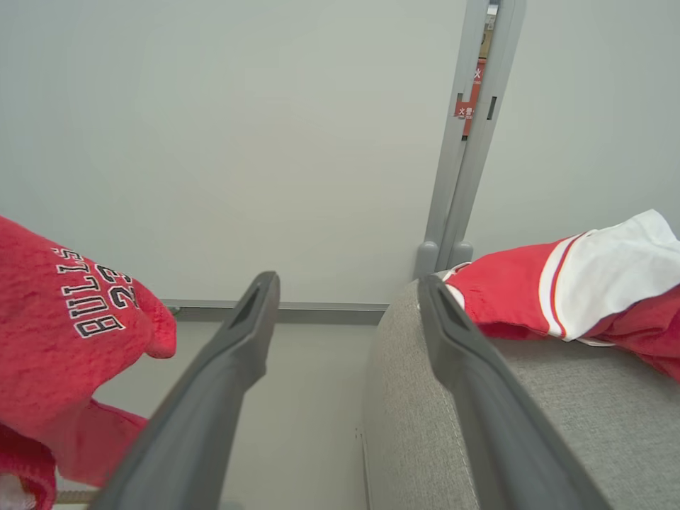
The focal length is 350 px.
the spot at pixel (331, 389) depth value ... 68 centimetres
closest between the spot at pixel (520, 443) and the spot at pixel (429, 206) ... The spot at pixel (520, 443)
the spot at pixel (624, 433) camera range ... 21 centimetres
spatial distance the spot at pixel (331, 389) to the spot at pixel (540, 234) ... 52 centimetres
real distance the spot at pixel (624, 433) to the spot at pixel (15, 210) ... 95 centimetres
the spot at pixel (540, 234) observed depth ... 69 centimetres
